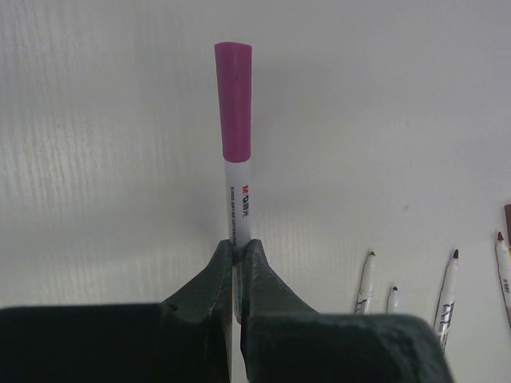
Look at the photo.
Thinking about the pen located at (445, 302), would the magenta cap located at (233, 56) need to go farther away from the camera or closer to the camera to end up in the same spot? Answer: farther
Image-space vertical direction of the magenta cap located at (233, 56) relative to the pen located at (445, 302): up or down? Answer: up
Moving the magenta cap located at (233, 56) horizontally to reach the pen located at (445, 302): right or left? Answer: right
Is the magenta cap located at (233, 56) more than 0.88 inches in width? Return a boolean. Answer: false
